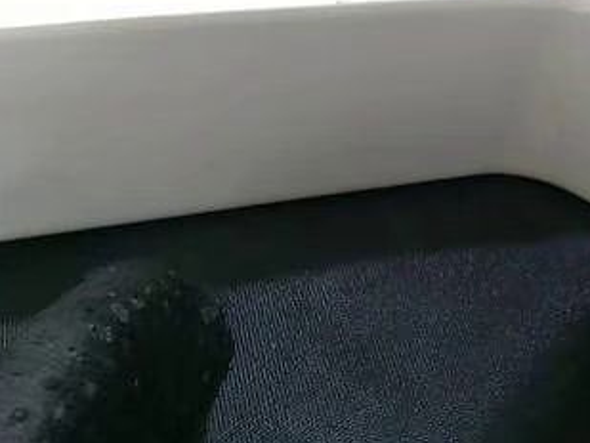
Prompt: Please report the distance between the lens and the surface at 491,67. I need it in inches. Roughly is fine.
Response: approximately 4 in

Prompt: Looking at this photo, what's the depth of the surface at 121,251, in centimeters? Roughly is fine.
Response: approximately 11 cm

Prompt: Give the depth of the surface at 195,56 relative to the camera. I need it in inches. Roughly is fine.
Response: approximately 4 in

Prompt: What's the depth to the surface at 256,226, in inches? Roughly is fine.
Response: approximately 5 in

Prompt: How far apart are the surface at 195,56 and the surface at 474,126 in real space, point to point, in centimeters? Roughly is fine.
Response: approximately 4 cm

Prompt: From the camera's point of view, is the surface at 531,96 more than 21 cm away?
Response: no

